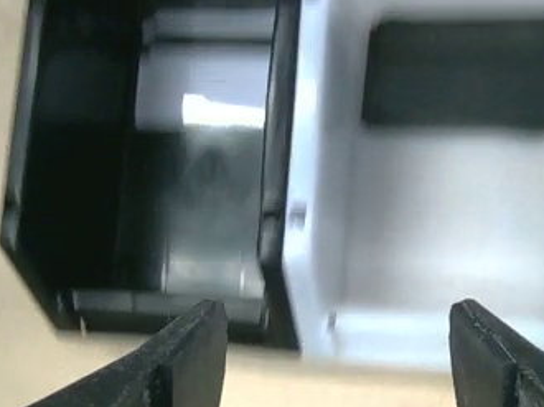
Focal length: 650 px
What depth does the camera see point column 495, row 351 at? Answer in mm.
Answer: about 105 mm
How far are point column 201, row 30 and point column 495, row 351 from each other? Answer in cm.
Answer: about 28.0 cm
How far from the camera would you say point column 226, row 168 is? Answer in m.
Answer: about 0.337 m
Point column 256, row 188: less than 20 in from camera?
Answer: yes
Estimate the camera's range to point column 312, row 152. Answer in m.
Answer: about 0.247 m
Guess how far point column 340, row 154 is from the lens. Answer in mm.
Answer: about 289 mm
